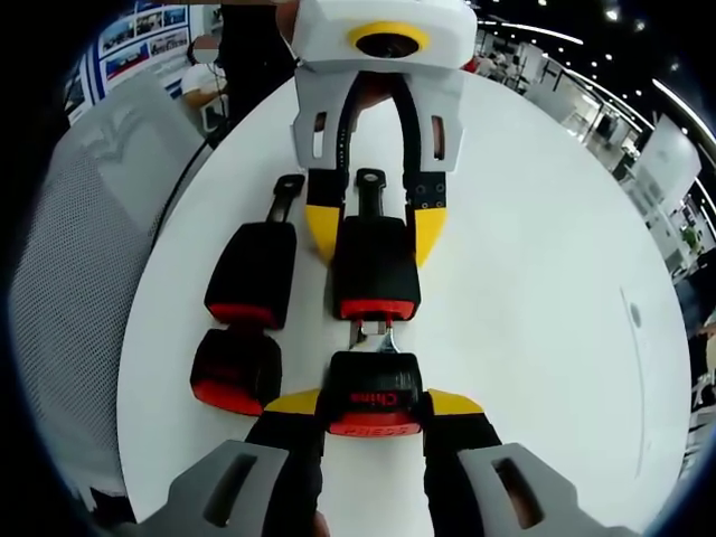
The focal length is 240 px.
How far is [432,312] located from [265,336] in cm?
11.2

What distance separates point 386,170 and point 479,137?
23.6 centimetres

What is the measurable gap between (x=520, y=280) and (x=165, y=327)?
12.20 inches

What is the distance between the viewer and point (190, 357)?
5.19 inches

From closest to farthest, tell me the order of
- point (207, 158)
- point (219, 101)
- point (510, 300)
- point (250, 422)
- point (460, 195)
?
point (250, 422)
point (510, 300)
point (460, 195)
point (207, 158)
point (219, 101)

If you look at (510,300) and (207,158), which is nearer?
(510,300)

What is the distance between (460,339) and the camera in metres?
0.155

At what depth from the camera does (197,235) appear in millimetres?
185

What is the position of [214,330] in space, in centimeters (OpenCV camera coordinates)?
(-9.2, 3.2, 12.2)

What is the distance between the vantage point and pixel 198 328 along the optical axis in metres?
0.143

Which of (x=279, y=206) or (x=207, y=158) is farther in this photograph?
(x=207, y=158)

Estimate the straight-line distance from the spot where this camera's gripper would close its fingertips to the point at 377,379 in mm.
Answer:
16

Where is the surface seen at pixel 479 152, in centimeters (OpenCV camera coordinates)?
(17.3, -19.1, 29.5)

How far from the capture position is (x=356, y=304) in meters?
0.138

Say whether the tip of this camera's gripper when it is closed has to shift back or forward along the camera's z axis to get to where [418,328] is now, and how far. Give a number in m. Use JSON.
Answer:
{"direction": "forward", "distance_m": 0.032}

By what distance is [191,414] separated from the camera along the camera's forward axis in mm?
112

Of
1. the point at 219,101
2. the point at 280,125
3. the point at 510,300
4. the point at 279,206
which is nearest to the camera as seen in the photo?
the point at 510,300

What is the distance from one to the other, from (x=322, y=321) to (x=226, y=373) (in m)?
0.072

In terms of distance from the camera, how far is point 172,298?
0.500 ft

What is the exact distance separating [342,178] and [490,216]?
17.1cm

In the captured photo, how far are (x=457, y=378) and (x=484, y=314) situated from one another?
5.5 cm

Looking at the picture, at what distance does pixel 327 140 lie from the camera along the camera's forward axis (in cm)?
11.9

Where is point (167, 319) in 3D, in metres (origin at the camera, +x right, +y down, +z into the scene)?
(-0.162, 0.034, 0.143)

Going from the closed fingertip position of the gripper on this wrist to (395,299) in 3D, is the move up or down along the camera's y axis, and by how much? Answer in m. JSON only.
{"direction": "up", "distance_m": 0.050}

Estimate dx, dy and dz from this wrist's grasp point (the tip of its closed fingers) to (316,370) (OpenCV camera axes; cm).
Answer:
(-3.5, -0.4, 1.3)

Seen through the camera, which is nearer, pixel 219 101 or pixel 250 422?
pixel 250 422

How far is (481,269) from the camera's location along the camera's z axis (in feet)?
0.611
